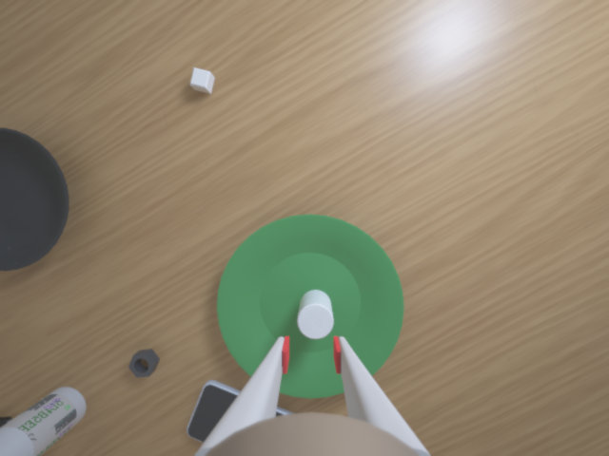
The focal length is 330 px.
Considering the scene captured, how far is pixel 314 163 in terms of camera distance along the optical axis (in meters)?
0.36

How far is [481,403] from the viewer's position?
0.37 meters

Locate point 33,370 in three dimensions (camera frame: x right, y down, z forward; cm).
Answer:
(-31.3, 16.4, 38.3)

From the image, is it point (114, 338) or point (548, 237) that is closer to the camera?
point (548, 237)

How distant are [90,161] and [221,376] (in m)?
0.28

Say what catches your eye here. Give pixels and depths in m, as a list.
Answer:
- bowl (29, 200): 0.368 m
- plate (300, 269): 0.361 m
- bottle (42, 424): 0.328 m
- cylinder (315, 314): 0.307 m
- block (202, 81): 0.340 m
- nut (138, 366): 0.371 m

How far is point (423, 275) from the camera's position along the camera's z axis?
14.20 inches

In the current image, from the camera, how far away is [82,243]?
1.222 ft

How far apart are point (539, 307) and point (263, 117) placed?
0.36 meters

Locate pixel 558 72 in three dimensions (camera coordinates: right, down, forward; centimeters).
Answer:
(26.3, -16.2, 34.4)

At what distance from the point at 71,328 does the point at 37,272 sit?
7.5 centimetres

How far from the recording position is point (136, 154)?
0.36 metres

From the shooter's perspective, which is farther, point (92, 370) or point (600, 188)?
point (92, 370)

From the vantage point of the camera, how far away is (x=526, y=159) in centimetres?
35.0

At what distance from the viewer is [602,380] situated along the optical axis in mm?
360

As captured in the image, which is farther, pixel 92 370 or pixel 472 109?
pixel 92 370

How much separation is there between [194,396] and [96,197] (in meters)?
0.25

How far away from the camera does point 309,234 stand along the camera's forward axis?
35.0 centimetres
